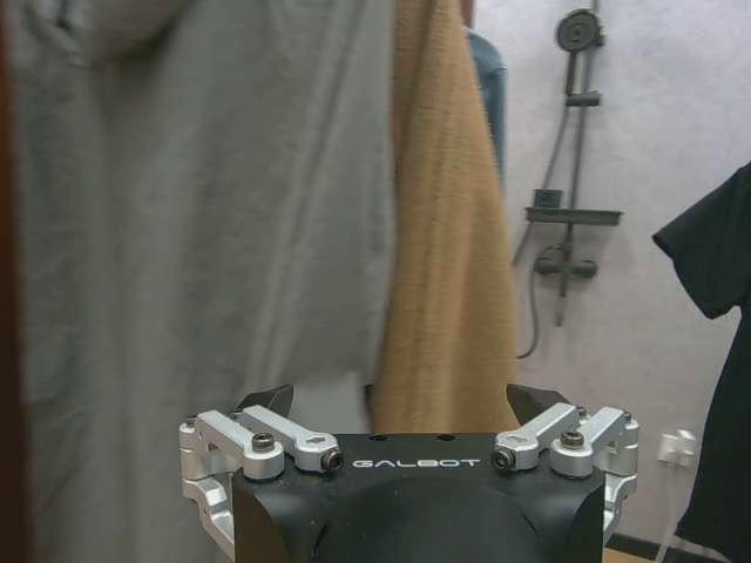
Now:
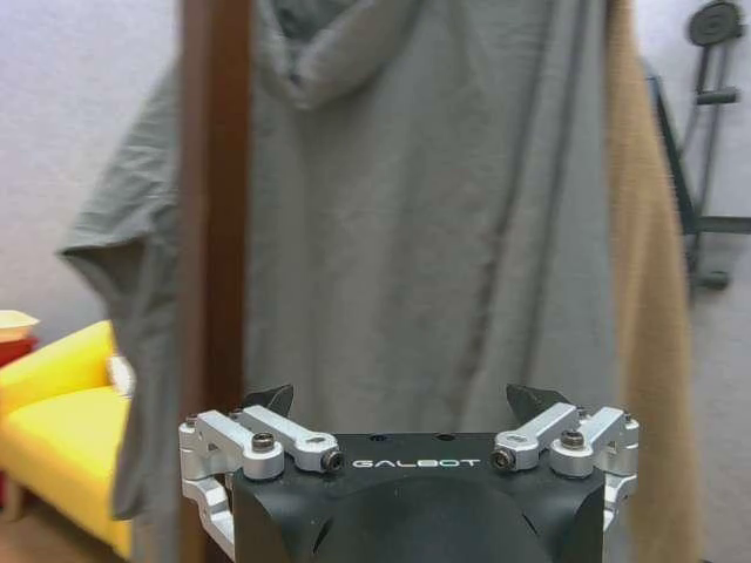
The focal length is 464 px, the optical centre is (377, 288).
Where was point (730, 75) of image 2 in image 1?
[593, 80]
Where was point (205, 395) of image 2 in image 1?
out of view
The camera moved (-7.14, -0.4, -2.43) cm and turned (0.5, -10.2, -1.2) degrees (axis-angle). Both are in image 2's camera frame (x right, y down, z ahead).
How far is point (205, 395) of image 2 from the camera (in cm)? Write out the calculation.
Same point in image 1: out of view, so can't triangulate
Depth by eye ≈ 30.2 cm
